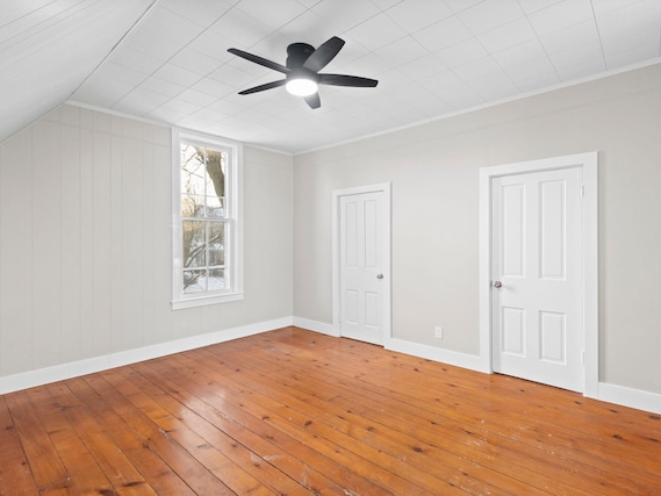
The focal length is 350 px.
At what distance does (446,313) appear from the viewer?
4.01 m

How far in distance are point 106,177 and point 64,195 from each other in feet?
1.46

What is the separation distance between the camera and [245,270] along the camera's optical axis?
17.3 ft

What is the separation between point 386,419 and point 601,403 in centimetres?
189

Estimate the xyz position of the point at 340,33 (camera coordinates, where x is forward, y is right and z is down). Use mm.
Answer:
(2426, 74, -1475)

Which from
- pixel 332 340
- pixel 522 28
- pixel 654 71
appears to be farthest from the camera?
pixel 332 340

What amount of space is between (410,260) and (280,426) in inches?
97.0

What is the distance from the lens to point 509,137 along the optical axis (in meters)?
3.55

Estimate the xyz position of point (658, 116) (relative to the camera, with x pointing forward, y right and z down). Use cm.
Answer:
(279, 265, -106)

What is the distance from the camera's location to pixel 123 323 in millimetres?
4069

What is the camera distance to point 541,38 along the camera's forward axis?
8.18ft

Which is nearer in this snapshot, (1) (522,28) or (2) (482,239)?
(1) (522,28)

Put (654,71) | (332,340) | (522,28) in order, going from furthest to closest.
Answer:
(332,340) > (654,71) > (522,28)

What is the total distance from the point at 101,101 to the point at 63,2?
8.11 ft

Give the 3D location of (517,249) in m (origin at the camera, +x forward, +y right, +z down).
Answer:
(3.56, 1.91, 0.01)

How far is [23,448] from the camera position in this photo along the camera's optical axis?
243cm

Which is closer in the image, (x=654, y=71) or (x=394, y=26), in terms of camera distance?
(x=394, y=26)

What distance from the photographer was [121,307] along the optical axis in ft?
13.3

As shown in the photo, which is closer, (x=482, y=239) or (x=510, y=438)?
(x=510, y=438)

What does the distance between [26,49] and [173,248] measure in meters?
2.95

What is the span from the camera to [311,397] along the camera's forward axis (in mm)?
3164

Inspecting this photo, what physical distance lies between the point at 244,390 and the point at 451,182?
3075 millimetres

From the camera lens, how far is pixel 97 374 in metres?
3.77
